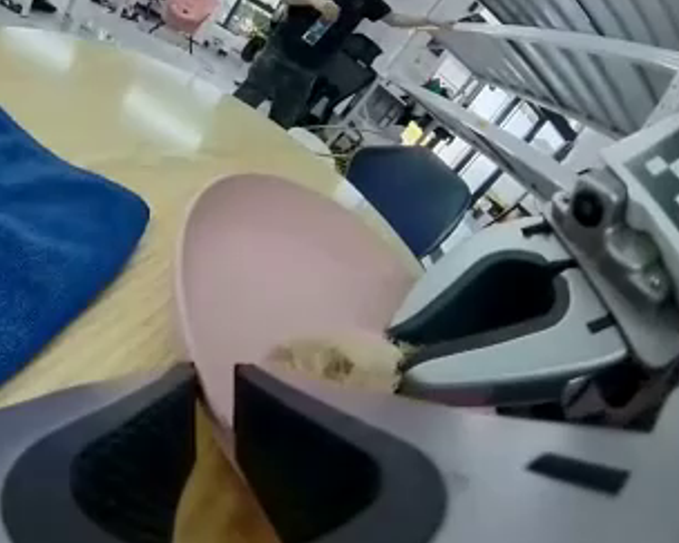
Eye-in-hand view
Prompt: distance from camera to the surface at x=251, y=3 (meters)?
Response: 4.105 m

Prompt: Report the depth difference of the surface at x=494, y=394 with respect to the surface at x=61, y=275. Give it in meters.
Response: 0.046 m

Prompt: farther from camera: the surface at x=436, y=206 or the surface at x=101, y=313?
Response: The surface at x=436, y=206

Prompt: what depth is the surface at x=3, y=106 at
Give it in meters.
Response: 0.122 m

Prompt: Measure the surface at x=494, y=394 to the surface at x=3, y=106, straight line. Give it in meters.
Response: 0.308 m

